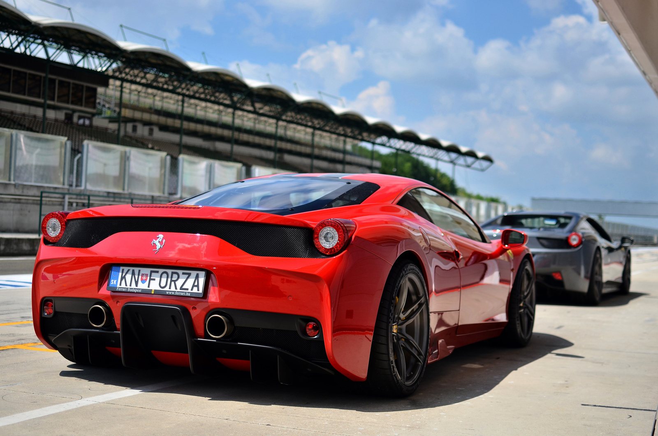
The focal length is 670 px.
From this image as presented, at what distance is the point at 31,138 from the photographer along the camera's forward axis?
19781 millimetres

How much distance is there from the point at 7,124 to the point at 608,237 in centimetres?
3593

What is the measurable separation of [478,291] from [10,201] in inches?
692

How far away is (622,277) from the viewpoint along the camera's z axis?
11.0 metres

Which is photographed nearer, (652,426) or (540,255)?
(652,426)

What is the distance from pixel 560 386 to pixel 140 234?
2718 mm

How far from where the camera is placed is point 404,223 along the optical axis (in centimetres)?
376

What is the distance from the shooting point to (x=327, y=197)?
12.5ft

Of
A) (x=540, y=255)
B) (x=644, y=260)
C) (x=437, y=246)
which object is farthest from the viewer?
(x=644, y=260)

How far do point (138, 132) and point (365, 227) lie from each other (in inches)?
2074

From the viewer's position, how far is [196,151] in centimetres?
5316

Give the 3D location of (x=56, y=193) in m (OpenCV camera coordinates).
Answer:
(-7.73, -0.69, 18.97)

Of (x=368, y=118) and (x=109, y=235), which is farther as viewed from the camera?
(x=368, y=118)

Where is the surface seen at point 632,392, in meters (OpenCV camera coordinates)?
(1.85, 1.06, 4.08)

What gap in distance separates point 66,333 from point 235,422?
111 centimetres

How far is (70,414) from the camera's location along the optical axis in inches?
118

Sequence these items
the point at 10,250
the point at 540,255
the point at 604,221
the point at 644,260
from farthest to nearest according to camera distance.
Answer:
the point at 604,221 > the point at 644,260 > the point at 10,250 > the point at 540,255

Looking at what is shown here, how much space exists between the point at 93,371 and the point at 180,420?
1.24 metres

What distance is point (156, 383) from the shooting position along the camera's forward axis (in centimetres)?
373

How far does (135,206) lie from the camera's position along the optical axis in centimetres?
355

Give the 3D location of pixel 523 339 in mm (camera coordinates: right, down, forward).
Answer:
(1667, 1037, 5734)

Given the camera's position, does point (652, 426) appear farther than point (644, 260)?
No

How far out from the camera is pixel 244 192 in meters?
4.29
